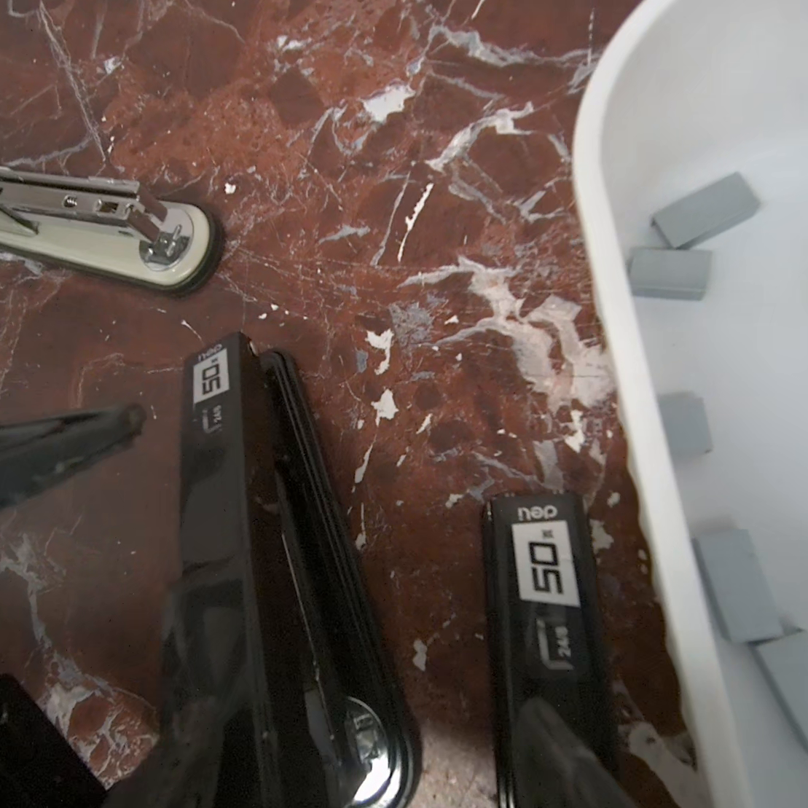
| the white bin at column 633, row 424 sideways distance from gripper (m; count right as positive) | 0.053 |
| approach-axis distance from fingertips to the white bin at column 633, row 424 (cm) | 2.4 |
